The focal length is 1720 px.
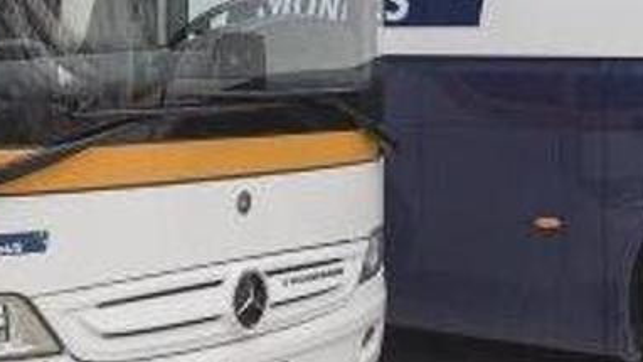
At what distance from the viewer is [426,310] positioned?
7.15 m

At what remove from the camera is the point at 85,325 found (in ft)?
15.8

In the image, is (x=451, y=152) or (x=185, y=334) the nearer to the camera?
(x=185, y=334)

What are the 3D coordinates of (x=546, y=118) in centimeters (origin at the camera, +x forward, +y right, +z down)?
(669, 87, -24)

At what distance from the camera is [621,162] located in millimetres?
6521

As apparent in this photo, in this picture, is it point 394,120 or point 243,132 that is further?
point 394,120

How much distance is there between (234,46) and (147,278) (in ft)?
2.61

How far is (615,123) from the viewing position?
21.4ft

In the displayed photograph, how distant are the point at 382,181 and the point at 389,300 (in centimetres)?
113

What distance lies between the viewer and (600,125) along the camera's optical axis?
655 centimetres

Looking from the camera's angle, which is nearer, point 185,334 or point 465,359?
point 185,334

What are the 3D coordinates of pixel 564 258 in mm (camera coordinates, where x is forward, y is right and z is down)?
(6729, 950, 302)

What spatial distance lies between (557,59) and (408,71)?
0.73 m

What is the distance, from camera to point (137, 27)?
4984mm

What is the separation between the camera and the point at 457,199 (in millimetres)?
6999

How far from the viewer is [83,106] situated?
4.78 metres

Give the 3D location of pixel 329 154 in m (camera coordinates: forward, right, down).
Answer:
(5.66, 0.02, -0.09)

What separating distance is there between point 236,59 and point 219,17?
142 mm

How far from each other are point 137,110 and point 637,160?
2.33 m

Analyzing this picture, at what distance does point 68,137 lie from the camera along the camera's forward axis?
15.5ft

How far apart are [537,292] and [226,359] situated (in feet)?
6.48
